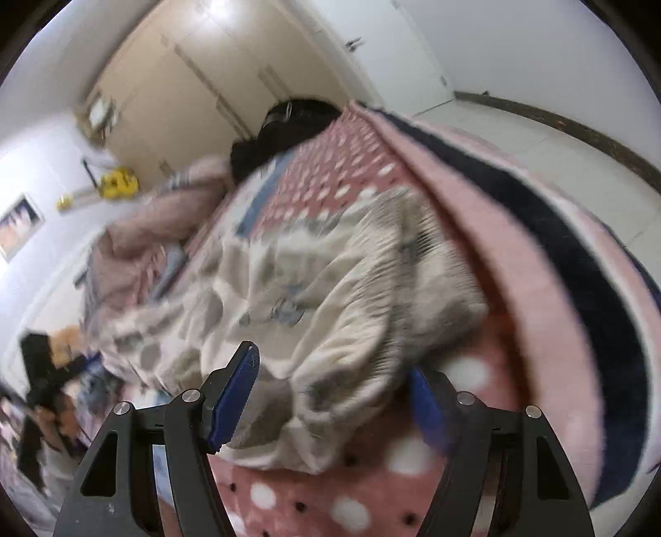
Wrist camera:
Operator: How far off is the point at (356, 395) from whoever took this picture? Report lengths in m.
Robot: approximately 0.092 m
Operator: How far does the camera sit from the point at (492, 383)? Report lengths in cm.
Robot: approximately 8.1 cm
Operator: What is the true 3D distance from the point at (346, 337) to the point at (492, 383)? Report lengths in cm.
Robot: approximately 6.6 cm
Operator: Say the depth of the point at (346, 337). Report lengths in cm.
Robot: approximately 10.5 cm
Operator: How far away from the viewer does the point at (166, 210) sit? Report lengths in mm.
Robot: approximately 920 mm
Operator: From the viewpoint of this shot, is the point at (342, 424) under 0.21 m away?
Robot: yes
